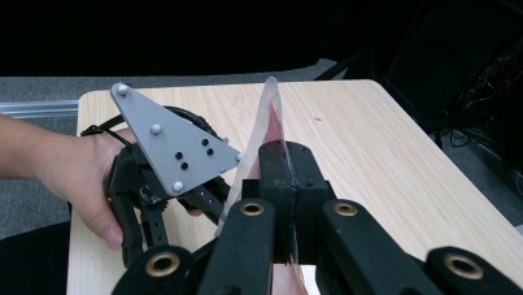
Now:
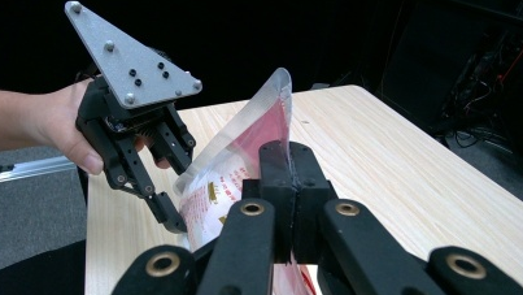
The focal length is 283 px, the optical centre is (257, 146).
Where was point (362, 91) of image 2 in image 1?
[379, 89]
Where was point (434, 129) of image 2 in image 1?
[431, 124]
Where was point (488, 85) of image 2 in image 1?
[494, 87]
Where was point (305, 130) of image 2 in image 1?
[316, 128]
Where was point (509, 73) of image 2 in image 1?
[518, 78]
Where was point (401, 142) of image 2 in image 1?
[414, 155]
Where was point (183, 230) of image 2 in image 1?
hidden
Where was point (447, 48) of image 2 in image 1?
[465, 45]
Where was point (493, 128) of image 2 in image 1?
[488, 131]
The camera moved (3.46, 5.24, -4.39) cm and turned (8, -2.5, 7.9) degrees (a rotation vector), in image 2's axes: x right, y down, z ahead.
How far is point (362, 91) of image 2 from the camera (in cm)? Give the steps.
In image 1: (379, 89)
Lens distortion: small
Corrected for the turn = (379, 89) rotated by (-8, 2.5, -7.9) degrees = (385, 112)
Shift in x = 385 − 362 = 23 px
Pixels from centre = 385 − 257 = 128 px
Depth = (focal length × move right − pixels from centre × move ahead) ÷ shift = (283 × 3.46 − 128 × (-4.39)) ÷ 23 = (979.18 − (-561.92)) ÷ 23 = 1541.1 ÷ 23 = 67.0 cm
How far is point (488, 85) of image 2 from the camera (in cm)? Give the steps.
In image 1: (494, 87)
Lens distortion: small
Corrected for the turn = (494, 87) rotated by (-8, 2.5, -7.9) degrees = (501, 93)
Shift in x = 501 − 488 = 13 px
Pixels from centre = 501 − 257 = 244 px
Depth = (focal length × move right − pixels from centre × move ahead) ÷ shift = (283 × 3.46 − 244 × (-4.39)) ÷ 13 = (979.18 − (-1071.16)) ÷ 13 = 2050.34 ÷ 13 = 157.7 cm
